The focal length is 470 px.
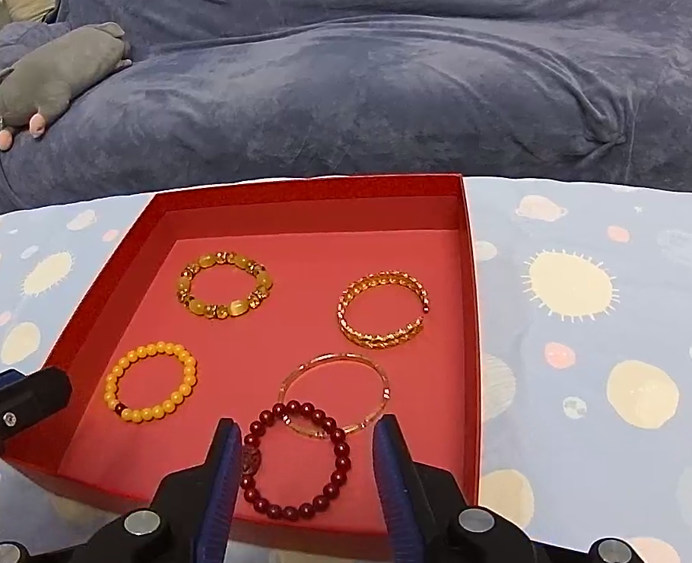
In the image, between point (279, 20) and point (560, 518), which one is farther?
point (279, 20)

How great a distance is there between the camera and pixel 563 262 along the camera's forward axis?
0.30 m

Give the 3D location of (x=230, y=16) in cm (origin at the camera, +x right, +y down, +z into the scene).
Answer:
(-29.5, -72.4, 110.5)

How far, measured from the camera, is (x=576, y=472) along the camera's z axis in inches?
7.83

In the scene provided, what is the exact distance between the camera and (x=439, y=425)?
231mm

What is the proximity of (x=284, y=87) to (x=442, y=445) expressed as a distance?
29.03 inches

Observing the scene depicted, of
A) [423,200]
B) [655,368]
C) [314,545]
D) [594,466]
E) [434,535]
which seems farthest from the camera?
[423,200]

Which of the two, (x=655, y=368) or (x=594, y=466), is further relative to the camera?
(x=655, y=368)

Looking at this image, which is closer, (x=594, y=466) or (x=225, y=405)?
(x=594, y=466)

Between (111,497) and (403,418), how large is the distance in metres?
0.15

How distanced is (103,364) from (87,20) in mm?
1467

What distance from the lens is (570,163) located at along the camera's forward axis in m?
0.75

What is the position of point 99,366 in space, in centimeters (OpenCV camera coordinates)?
(-16.5, 5.5, 28.3)

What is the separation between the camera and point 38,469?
0.18 meters

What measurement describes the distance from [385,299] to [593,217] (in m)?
0.19

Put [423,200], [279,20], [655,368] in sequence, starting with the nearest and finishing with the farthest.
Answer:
[655,368] → [423,200] → [279,20]

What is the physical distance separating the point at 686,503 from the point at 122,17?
1628 millimetres

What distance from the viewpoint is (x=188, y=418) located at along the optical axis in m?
0.25

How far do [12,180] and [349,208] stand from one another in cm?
101.6

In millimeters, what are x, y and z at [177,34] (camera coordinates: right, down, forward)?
(-471, -731, 1179)

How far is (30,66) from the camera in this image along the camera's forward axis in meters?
0.88

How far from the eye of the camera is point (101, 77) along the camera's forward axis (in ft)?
3.43

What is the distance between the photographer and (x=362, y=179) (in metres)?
0.33
